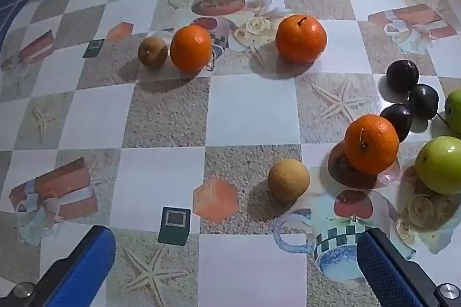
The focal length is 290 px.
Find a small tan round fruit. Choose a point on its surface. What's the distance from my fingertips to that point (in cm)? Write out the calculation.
Where the fingertips would meet: at (233, 218), depth ≈ 13.1 cm
Small tan round fruit: at (288, 176), depth ≈ 16.7 cm
Forward = object depth - fingertip depth = 16.7 - 13.1 = 3.6 cm
Right of the fingertips ≈ 3.2 cm
Down from the fingertips ≈ -1.5 cm
Distance = √(forward² + right² + down²) = √(3.6² + 3.2² + (-1.5)²) = 5.0 cm
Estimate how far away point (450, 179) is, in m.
0.146
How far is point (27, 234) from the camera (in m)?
0.191
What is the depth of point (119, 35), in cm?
26.7
